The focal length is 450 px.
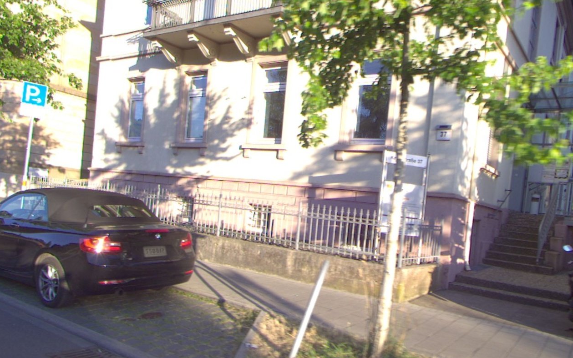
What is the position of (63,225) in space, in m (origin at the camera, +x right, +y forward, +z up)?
(-2.76, 5.91, -0.57)

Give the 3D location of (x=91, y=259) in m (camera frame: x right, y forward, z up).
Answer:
(-2.24, 5.42, -0.91)

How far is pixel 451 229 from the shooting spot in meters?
8.40

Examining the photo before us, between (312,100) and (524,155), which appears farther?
(312,100)

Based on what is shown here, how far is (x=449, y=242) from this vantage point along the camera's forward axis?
27.4ft

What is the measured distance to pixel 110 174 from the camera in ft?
51.7

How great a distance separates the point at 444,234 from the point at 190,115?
8516 millimetres

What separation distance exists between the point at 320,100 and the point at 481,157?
24.2 feet

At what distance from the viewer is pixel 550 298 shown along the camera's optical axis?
24.5ft

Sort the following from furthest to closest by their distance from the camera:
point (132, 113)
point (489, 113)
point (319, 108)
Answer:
point (132, 113)
point (319, 108)
point (489, 113)

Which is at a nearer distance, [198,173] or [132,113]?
[198,173]

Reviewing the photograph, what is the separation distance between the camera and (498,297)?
7.70 meters

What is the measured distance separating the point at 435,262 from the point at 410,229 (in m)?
0.89

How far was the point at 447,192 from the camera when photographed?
336 inches

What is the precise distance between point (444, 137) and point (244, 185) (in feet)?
17.7

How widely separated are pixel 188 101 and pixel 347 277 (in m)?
8.43

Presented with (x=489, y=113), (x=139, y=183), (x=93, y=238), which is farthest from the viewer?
(x=139, y=183)

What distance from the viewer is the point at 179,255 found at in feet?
20.6

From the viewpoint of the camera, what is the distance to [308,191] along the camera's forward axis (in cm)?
1064

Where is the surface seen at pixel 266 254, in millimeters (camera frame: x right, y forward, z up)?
(-364, 8590, -1391)

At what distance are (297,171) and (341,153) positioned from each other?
1.32m

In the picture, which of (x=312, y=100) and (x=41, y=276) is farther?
(x=41, y=276)

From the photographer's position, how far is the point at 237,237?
959 centimetres
